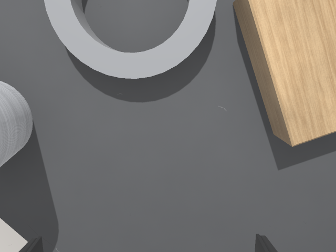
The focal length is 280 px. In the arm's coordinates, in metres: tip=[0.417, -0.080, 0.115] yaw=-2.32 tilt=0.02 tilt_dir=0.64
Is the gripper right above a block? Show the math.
Block: pixel (293, 63)
Going straight down, the gripper lands at: (158, 179)
Offset right in the picture ≈ 0.085 m
Offset up in the picture ≈ 0.090 m
Picture right, in the arm's axes = (cos(yaw), sin(yaw)) = (cos(-2.32), sin(-2.32)) = (-0.681, -0.732)
Picture up, in the arm's axes = (-sin(yaw), cos(yaw)) = (0.732, -0.681)
Move = offset right * picture right + offset up * picture up = 0.085 * (-0.681, -0.732) + 0.090 * (0.732, -0.681) = (0.008, -0.124) m
Target = tip + move = (0.417, -0.080) + (0.008, -0.124) = (0.425, -0.204) m
Length of the move = sqrt(0.008^2 + (-0.124)^2) = 0.124 m
Lined up (within 0.02 m)? 0.124 >= 0.02, so no
